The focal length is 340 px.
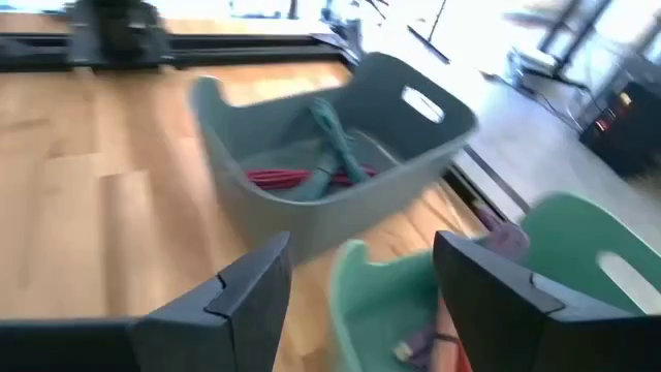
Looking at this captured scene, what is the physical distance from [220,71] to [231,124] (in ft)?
0.739

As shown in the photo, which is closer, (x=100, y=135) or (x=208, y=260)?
(x=208, y=260)

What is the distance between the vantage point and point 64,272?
0.918 ft

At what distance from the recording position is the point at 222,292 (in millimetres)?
65

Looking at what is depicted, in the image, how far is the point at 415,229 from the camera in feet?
1.294

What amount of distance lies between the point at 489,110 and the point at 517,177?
70.5 cm

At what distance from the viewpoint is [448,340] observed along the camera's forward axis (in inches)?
9.98

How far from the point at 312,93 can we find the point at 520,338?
1.252 feet

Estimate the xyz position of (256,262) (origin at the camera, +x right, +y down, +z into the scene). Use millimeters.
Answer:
(-19, 18, 80)

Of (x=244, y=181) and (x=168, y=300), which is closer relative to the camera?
(x=244, y=181)

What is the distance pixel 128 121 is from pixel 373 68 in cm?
31.9

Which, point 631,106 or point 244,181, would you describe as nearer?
point 244,181

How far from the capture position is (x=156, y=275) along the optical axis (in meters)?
0.295

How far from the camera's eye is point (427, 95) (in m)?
0.411

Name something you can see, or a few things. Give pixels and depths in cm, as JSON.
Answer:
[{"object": "blue-grey bin", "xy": [331, 155], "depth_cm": 41.0}]

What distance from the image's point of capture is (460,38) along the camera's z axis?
10.505 feet

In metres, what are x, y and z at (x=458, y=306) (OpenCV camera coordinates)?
(0.032, 0.032, 0.089)

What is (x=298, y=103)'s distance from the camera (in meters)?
0.407
